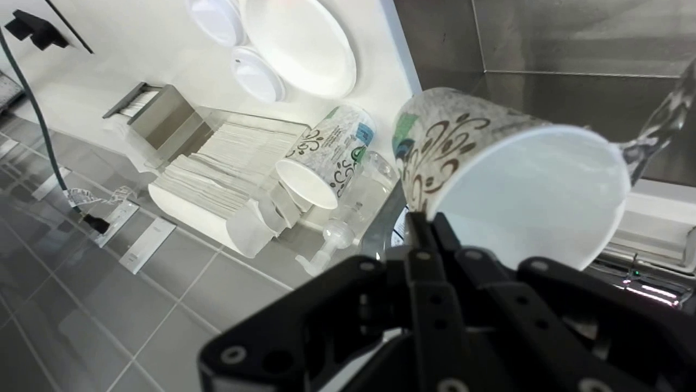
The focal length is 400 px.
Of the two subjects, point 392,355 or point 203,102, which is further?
point 203,102

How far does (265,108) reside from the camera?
0.624 m

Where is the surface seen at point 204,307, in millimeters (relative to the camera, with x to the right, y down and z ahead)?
(-225, 170, 614)

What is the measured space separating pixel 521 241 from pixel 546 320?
0.122 m

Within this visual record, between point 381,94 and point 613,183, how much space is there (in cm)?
30.5

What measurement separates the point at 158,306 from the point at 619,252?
2.107 ft

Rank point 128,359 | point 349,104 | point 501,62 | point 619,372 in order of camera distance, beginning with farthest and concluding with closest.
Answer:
point 128,359
point 501,62
point 349,104
point 619,372

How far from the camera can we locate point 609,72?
1.518 feet

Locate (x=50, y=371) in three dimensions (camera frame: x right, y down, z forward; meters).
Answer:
(-0.496, 0.287, 0.661)

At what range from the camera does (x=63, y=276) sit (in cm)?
81.2

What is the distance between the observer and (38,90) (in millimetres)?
1403

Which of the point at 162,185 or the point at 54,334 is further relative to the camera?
the point at 54,334

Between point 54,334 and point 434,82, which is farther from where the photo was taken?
point 54,334

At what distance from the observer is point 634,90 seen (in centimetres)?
44.9

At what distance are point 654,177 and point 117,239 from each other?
88.7cm

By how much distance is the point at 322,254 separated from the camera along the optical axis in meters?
0.521

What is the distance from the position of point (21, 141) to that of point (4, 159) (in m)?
0.084

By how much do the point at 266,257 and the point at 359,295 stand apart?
0.542 metres

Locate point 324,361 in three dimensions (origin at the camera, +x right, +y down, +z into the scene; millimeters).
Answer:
(-7, 43, 104)

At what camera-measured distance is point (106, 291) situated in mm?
732

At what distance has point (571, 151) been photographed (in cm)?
17.3

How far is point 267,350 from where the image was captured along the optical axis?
87mm

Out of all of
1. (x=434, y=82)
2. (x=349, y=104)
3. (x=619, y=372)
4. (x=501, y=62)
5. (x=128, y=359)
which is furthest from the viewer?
(x=128, y=359)
